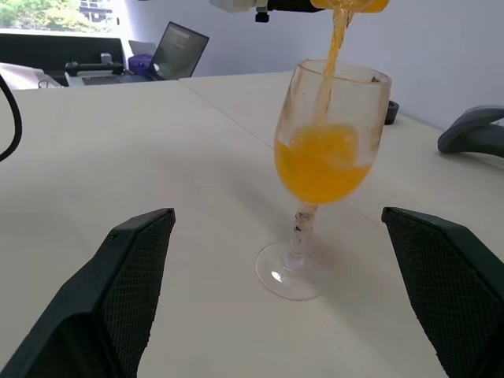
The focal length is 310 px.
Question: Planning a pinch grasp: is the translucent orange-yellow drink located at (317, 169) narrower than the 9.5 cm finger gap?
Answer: yep

